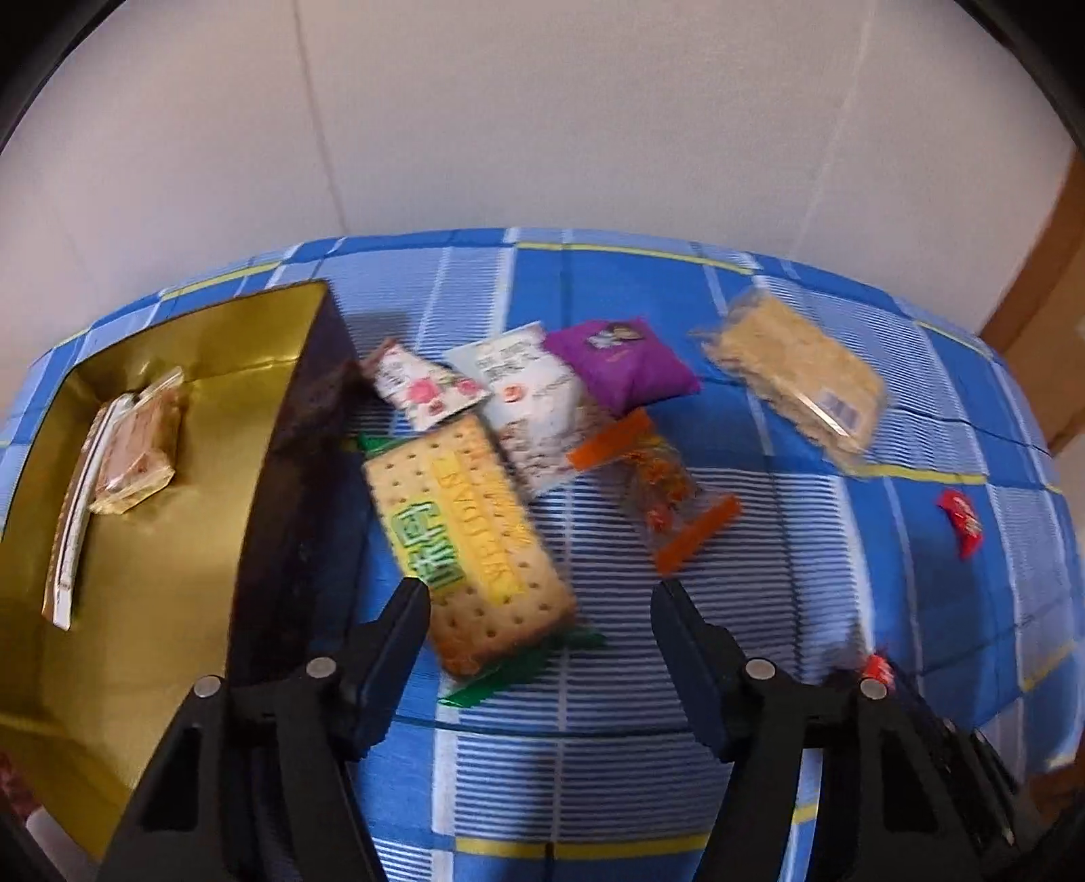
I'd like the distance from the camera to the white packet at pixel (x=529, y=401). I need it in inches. The camera is 6.8 in from the white packet at pixel (x=529, y=401).
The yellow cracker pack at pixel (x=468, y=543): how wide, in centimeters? The yellow cracker pack at pixel (x=468, y=543): about 4.7 cm.
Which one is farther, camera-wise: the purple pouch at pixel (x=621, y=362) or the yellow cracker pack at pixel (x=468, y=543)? The more distant is the purple pouch.
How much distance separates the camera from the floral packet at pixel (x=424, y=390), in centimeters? It's roughly 16.5 cm from the lens.
